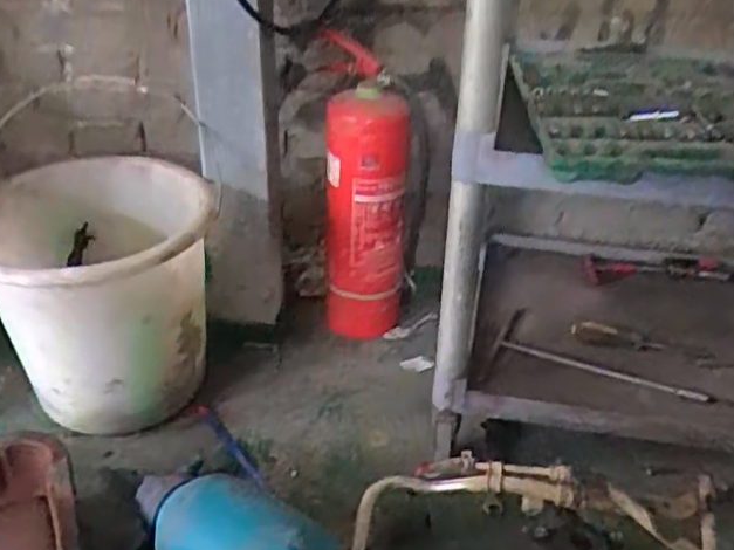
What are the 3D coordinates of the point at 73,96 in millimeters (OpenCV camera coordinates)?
(-444, -270, 1105)

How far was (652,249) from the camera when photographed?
1.231 m

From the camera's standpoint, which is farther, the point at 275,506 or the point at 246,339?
the point at 246,339

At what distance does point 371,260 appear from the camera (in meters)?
1.149

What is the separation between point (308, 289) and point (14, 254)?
47.0cm

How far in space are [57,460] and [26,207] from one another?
1.230 feet

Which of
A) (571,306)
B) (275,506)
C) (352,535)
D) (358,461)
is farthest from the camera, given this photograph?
(571,306)

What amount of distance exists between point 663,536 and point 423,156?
0.682m

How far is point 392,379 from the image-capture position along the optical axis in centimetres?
113.8

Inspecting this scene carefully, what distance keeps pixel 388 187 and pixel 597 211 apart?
464 mm

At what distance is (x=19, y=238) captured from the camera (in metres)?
1.041

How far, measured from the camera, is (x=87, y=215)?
3.442ft

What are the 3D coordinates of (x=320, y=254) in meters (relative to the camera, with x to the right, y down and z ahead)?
(-0.089, -0.039, 1.387)

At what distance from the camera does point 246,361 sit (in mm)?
1178

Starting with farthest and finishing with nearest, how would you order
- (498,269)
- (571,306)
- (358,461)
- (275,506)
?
(498,269) > (571,306) > (358,461) > (275,506)

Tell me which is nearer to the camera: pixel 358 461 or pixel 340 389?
pixel 358 461

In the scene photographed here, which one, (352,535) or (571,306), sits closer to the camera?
(352,535)

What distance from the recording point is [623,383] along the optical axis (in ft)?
3.107

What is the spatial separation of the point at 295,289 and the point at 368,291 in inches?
6.63

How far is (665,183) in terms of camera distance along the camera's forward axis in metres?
0.736

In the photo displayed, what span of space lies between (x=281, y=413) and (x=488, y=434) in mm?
313

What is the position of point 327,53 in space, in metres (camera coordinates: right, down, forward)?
(-0.059, -0.328, 1.090)

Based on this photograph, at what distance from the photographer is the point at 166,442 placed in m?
1.005
